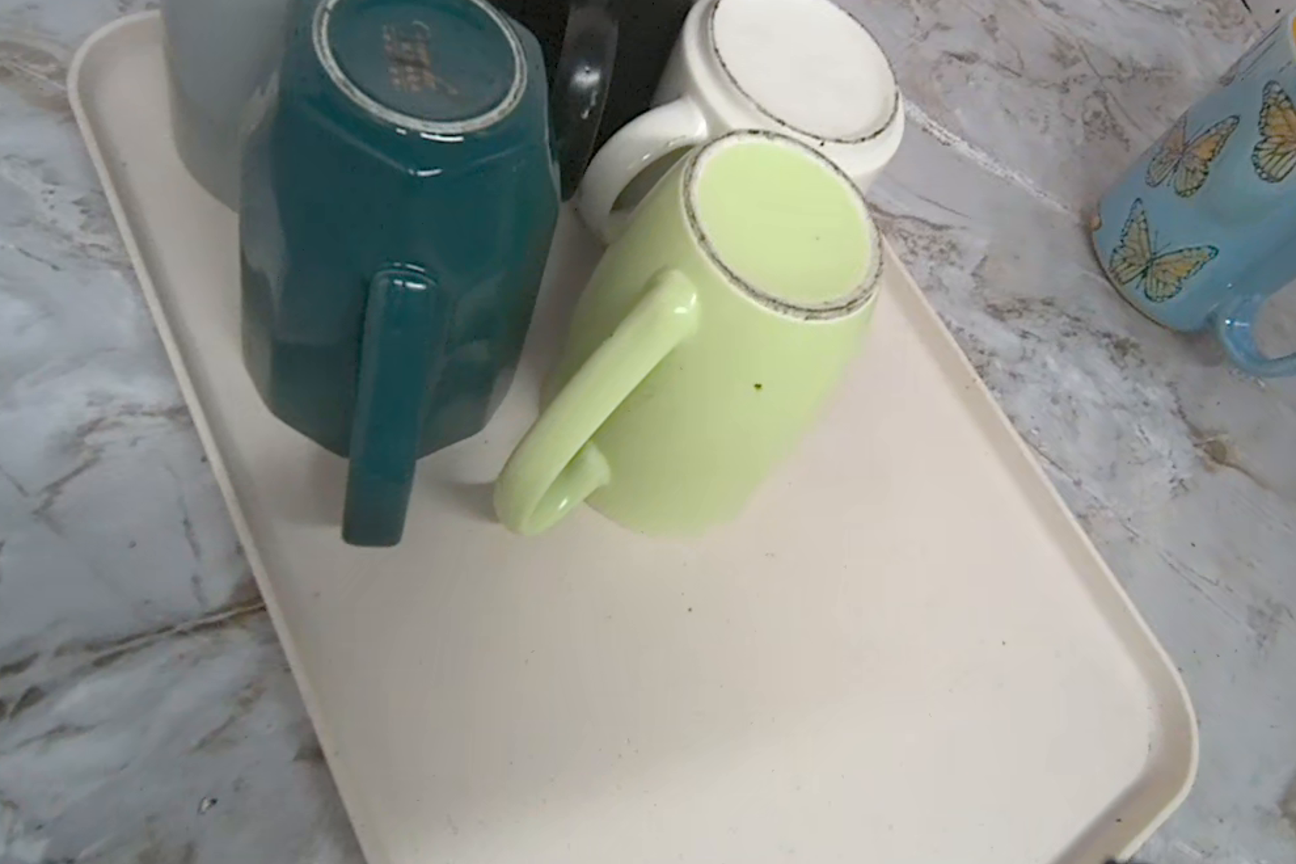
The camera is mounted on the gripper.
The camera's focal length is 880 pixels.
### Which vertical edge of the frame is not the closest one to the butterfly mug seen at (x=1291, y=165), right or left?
left

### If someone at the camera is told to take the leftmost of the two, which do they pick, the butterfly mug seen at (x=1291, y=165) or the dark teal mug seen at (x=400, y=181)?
the dark teal mug

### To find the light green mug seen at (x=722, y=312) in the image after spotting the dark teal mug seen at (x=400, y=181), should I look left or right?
right

